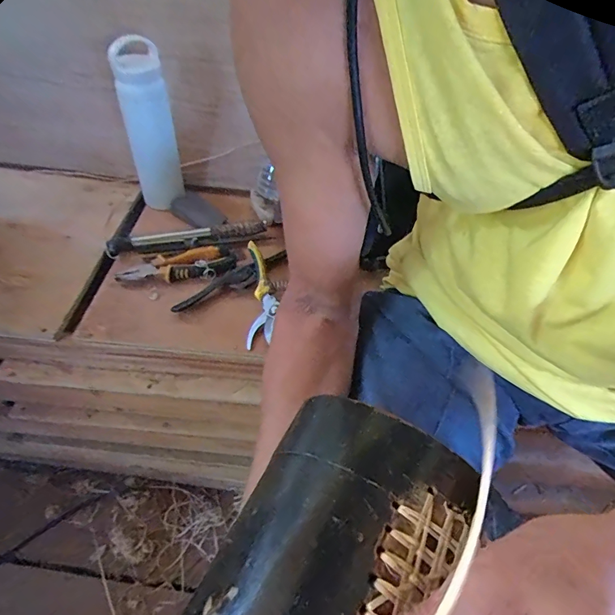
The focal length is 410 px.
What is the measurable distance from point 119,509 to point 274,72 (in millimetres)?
675

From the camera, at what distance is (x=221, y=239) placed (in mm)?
602

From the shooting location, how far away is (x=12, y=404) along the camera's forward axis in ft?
1.870

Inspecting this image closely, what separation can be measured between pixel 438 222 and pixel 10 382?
1.851 ft

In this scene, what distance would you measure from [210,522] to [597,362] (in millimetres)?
571

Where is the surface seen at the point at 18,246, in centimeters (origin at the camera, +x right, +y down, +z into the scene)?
(-40.8, -8.7, 57.5)

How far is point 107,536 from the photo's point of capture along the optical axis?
2.030 feet

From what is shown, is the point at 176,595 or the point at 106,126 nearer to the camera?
the point at 176,595

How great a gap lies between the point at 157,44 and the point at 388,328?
1.608 feet

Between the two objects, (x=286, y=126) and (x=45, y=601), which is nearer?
(x=286, y=126)

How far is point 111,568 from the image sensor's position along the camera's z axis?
596 millimetres

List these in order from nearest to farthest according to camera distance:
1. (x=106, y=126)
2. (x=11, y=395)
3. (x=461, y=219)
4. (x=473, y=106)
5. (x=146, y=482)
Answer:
(x=473, y=106), (x=461, y=219), (x=11, y=395), (x=146, y=482), (x=106, y=126)

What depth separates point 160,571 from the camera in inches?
23.42

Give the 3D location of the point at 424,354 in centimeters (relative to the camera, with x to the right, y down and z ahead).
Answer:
(11.3, 4.5, 39.3)

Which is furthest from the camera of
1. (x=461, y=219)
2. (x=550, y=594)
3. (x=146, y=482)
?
(x=146, y=482)

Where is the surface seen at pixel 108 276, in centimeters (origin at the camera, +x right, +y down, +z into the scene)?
(-26.9, -4.3, 55.0)

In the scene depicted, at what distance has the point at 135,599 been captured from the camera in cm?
56.8

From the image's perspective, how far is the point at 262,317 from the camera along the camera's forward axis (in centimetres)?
51.9

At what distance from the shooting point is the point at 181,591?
0.573 m

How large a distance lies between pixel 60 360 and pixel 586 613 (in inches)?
22.48

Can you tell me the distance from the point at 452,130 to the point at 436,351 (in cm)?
23.1

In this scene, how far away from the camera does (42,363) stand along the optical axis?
52.8cm

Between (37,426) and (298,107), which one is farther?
(37,426)
